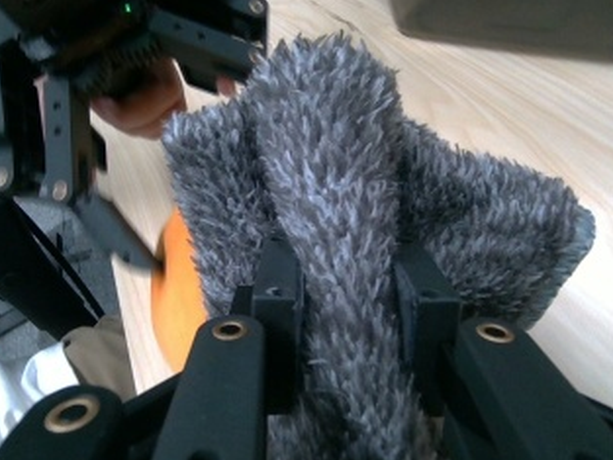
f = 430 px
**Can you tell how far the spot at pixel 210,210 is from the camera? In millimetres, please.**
Maybe 96 mm.

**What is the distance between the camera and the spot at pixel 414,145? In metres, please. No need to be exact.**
Approximately 0.10 m.

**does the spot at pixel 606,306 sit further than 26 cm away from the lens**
No.

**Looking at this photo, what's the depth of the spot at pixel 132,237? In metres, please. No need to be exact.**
It's roughly 0.16 m from the lens.

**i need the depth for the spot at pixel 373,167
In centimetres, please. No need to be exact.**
Depth: 9 cm.

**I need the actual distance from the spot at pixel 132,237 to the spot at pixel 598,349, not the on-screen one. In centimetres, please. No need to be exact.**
19 cm or so.

